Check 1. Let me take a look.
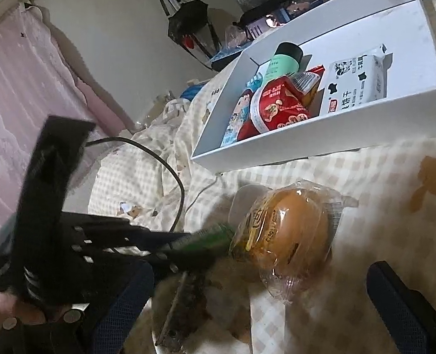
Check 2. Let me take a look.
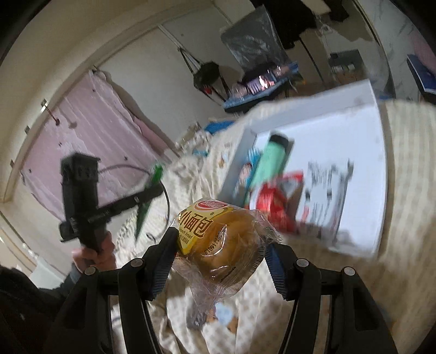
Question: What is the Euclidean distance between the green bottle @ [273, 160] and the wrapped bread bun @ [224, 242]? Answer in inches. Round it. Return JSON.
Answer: {"result_in": 7}

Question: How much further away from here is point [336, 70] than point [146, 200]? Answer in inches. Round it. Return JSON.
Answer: {"result_in": 25}

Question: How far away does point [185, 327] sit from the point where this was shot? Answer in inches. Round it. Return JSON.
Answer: {"result_in": 7}

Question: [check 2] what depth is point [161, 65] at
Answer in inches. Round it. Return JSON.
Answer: {"result_in": 48}

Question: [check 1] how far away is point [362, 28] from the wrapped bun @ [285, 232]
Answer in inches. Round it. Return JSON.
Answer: {"result_in": 9}

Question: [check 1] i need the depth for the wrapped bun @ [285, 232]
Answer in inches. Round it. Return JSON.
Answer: {"result_in": 5}

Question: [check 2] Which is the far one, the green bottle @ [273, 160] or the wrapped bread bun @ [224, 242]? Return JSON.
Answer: {"result": "green bottle"}

